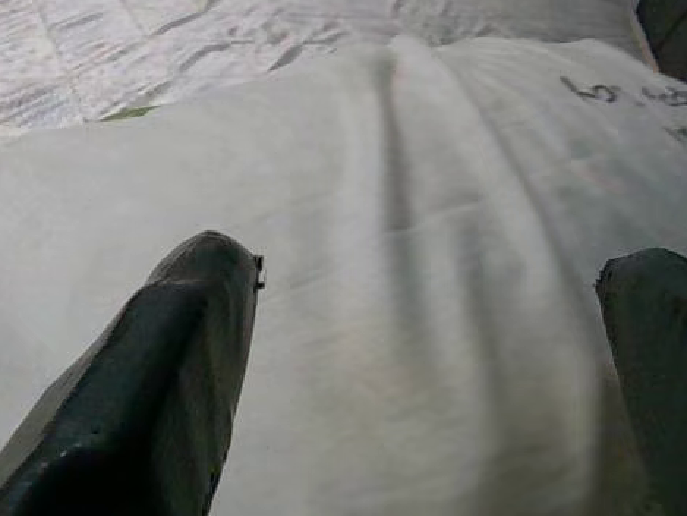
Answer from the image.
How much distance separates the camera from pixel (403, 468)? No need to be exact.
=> ~16 cm
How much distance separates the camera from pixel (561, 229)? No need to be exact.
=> ~24 cm
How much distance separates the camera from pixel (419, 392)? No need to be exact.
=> ~18 cm
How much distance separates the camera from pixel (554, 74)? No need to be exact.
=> ~35 cm
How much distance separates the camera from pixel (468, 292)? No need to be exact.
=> ~21 cm
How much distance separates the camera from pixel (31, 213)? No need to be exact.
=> ~23 cm
